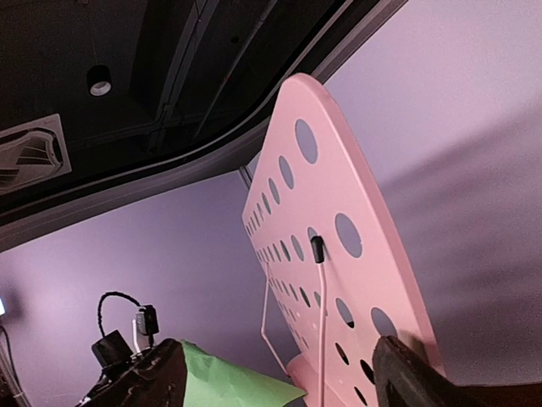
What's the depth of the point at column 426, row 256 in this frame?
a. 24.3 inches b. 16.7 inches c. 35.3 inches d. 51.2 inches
a.
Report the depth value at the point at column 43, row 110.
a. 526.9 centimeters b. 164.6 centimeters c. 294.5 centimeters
b.
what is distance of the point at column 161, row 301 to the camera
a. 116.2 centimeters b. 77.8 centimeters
b.
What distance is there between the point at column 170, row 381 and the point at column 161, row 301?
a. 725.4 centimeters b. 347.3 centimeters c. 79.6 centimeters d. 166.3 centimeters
c.
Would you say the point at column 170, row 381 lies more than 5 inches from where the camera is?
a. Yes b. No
b.
